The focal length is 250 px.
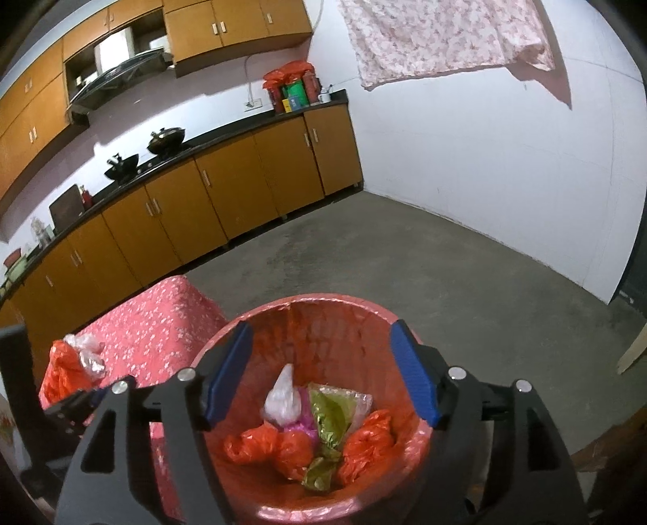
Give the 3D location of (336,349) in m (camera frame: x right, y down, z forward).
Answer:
(0.020, 0.126, 0.354)

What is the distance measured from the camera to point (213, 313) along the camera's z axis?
54.3cm

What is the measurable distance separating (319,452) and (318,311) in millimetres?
200

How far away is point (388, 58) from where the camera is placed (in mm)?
1015

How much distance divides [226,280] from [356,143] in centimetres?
137.1

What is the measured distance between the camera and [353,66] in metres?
1.282

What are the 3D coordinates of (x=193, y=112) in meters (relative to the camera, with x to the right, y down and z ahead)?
(-1.058, -1.245, 1.553)

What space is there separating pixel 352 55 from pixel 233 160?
1.089 metres

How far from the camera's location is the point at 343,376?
0.371 meters

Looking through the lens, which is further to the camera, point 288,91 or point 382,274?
point 288,91

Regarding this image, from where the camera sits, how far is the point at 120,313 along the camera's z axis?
16.53 inches

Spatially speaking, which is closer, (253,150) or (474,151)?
(474,151)

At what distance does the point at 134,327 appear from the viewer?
0.362m

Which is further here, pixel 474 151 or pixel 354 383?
pixel 474 151

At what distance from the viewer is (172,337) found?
32.2 centimetres

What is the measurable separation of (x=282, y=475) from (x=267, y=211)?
5.356 ft

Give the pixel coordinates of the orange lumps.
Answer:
(368, 440)

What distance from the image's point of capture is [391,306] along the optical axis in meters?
0.934
